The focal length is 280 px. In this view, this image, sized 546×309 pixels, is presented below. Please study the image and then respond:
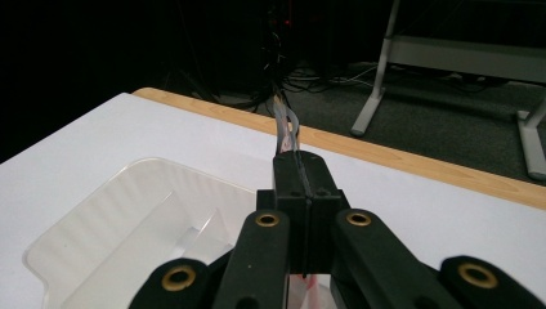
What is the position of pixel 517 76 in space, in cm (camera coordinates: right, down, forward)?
(121.9, -38.8, 138.6)

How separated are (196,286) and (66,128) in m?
0.55

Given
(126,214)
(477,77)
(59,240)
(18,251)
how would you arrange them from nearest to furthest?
(59,240) → (126,214) → (18,251) → (477,77)

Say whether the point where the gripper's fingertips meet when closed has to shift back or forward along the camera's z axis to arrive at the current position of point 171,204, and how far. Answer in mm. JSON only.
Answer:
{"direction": "forward", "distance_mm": 171}

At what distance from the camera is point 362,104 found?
171.9 centimetres

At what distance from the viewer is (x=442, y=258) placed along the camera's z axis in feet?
0.94

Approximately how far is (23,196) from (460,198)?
55.7 cm

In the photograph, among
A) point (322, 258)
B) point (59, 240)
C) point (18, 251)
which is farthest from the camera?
point (18, 251)

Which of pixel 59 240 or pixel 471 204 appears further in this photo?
pixel 471 204

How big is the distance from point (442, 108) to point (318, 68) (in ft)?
2.65

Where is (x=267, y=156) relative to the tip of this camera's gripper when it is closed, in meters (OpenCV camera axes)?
(-0.017, -0.003, 0.294)

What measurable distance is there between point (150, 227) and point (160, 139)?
21.1 cm

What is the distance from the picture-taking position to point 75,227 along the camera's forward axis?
0.23 metres

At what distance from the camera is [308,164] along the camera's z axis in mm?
103

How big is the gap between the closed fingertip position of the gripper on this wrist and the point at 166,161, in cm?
19.6

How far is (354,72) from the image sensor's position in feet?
6.38

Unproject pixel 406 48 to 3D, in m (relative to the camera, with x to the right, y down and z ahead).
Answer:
(0.717, -0.569, 1.493)

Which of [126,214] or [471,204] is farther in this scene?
[471,204]

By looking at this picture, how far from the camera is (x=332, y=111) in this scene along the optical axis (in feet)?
5.52

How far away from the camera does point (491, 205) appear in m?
0.33

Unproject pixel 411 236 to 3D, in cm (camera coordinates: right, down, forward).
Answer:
(15.2, 9.0, 30.5)

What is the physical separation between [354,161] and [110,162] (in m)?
0.35

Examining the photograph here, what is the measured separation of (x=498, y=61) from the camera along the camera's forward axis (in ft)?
4.49

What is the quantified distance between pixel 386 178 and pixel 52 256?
14.17 inches

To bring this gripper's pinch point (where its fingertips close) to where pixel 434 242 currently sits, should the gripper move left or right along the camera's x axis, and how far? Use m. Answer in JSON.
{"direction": "right", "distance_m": 0.165}

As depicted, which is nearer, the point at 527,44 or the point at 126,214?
the point at 126,214

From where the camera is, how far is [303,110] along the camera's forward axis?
1712 millimetres
